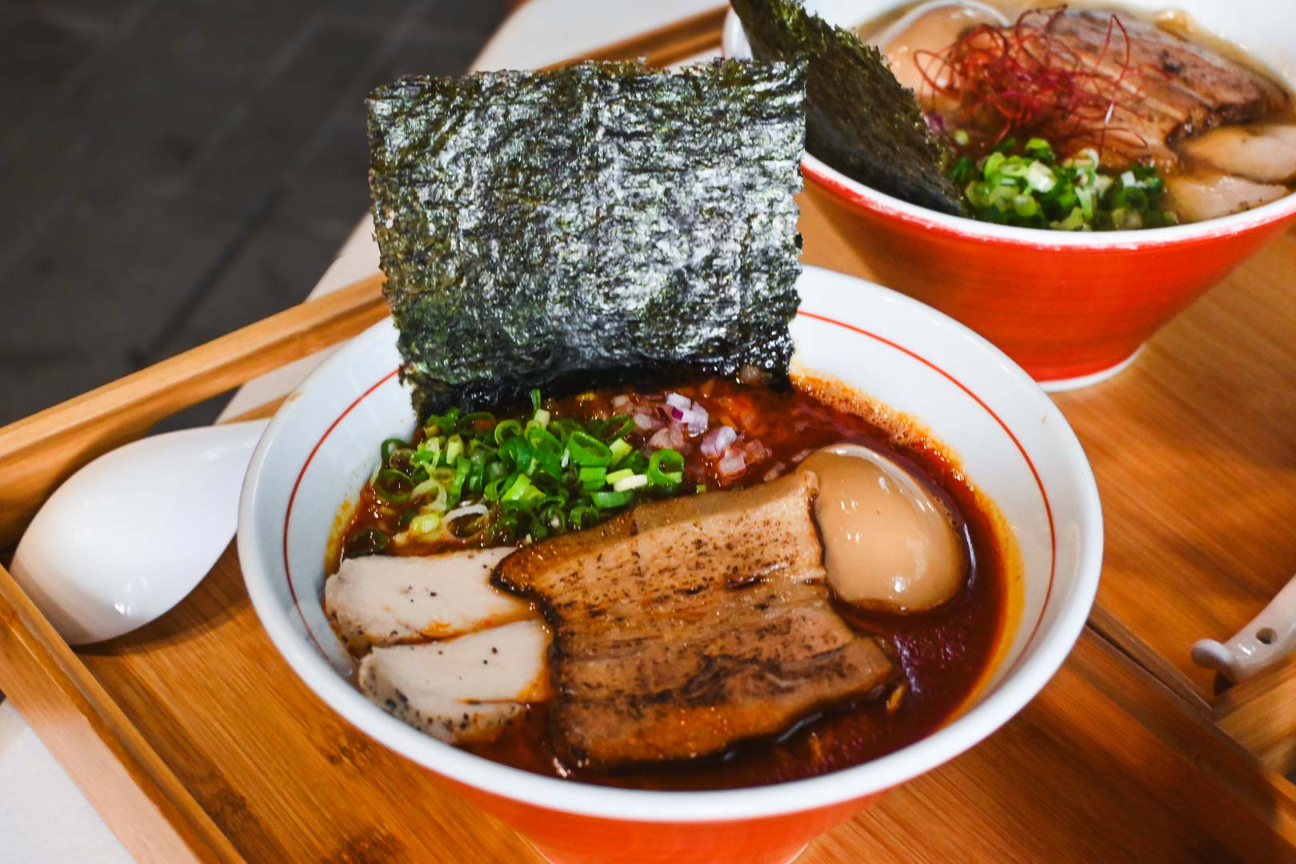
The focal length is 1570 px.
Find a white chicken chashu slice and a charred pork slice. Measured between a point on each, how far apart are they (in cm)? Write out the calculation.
White chicken chashu slice: pixel (418, 598), depth ≈ 38.9 cm
Charred pork slice: pixel (694, 627), depth ≈ 37.8 cm
Offset across the image ≈ 6.8 cm
Depth offset = 38.9 - 37.8 = 1.1 cm
Distance = √(offset across the image² + depth offset²) = √(6.8² + 1.1²) = 6.9 cm
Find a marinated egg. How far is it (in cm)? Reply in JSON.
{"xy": [884, 533], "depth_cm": 39.4}
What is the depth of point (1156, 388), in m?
0.495
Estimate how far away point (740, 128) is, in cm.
41.4
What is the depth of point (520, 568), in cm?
39.5
